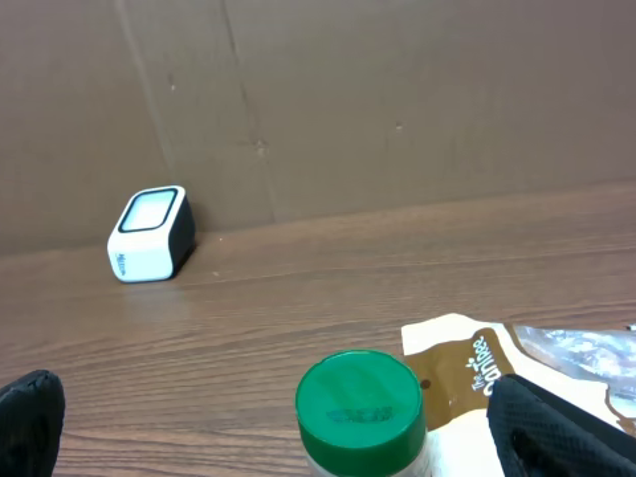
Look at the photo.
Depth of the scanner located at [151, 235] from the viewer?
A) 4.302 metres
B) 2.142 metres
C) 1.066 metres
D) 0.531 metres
D)
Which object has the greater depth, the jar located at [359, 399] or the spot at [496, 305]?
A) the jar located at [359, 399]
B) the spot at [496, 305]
B)
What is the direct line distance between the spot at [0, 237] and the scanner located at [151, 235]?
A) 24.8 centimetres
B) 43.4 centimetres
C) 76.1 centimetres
B)
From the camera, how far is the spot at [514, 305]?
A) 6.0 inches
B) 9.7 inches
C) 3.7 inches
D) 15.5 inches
D)
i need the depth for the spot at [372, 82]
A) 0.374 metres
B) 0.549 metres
B)
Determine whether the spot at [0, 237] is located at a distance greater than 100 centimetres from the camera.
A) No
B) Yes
A)
